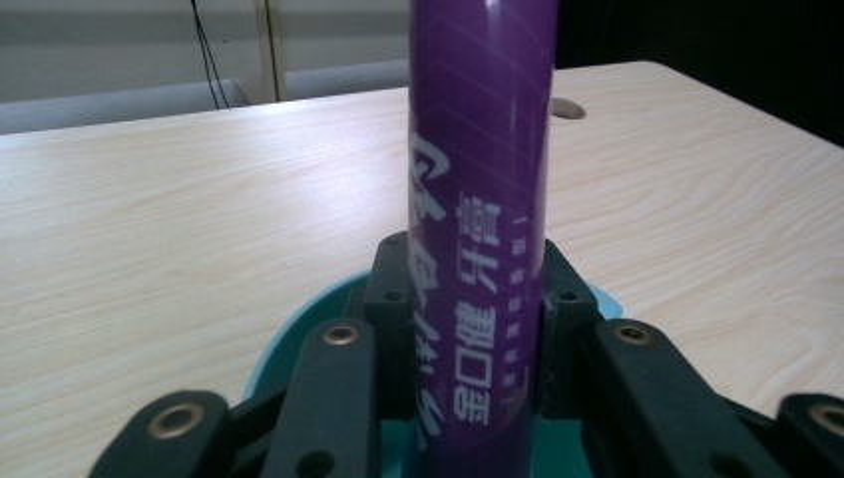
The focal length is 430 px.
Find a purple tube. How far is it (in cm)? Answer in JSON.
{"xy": [482, 42], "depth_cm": 5.9}
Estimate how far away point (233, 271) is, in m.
0.235
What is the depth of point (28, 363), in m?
0.184
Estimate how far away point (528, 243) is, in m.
0.070
